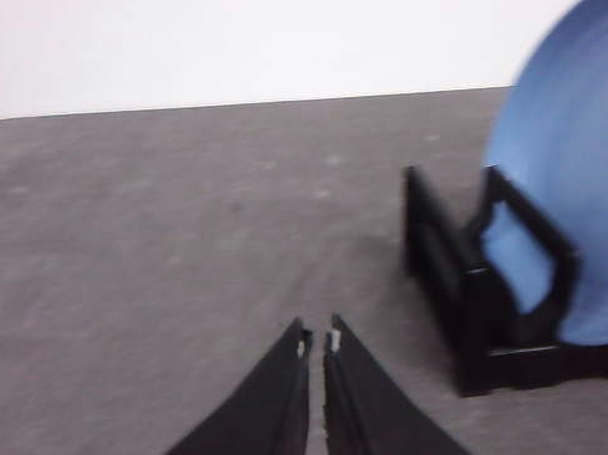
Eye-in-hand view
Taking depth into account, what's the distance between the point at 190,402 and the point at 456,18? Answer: 23 in
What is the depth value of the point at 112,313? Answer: 15 in
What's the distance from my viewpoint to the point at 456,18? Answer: 27 in
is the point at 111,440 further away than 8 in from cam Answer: yes
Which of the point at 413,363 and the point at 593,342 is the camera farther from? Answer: the point at 413,363
